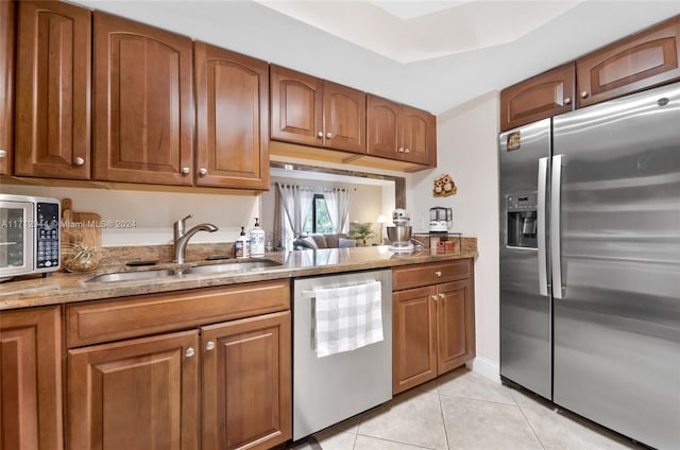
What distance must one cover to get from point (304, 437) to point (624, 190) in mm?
2066

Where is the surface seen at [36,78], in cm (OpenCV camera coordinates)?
(-127, -62, 116)

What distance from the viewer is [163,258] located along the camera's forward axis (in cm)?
164

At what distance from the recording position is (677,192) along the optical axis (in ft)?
4.11

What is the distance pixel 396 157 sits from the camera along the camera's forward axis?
2217mm

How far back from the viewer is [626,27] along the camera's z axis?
1.36m

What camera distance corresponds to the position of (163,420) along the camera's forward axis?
1.08 m

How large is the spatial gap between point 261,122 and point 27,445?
1.61 metres

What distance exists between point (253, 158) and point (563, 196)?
181 cm

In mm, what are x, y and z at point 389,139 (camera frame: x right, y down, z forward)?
(384, -664, 2158)

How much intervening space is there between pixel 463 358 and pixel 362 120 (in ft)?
6.23

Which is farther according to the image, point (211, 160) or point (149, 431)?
point (211, 160)

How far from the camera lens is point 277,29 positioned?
1.38m

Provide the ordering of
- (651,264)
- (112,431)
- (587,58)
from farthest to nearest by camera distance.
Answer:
(587,58) → (651,264) → (112,431)

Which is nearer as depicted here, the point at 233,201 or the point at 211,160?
the point at 211,160

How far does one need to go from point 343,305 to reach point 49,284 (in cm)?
120

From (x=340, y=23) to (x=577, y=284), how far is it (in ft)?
6.34

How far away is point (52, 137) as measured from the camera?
1.19 meters

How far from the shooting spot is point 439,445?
4.68 ft

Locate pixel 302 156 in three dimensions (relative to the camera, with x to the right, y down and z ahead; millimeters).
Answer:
(-290, -526, 2133)

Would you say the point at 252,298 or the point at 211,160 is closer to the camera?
the point at 252,298

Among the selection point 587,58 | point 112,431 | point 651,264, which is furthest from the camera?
point 587,58

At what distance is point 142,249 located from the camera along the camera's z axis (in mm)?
1597
